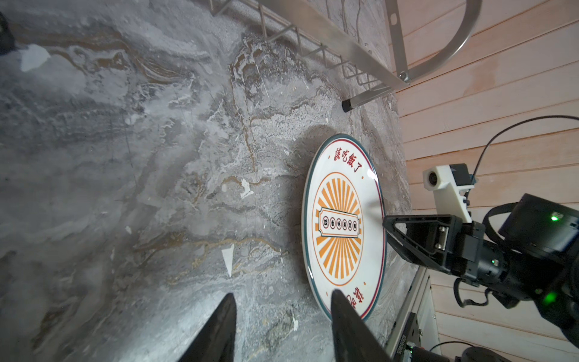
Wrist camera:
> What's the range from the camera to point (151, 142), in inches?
Estimated at 4.4 in.
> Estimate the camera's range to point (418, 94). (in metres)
About 0.533 m from the camera.
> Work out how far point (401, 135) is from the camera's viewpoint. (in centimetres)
51.3 cm, roughly.
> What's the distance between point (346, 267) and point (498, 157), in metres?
Roughly 0.490 m.
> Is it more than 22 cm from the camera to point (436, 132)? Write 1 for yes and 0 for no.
1
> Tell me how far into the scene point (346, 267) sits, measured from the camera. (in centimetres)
It's about 24.4 cm away.
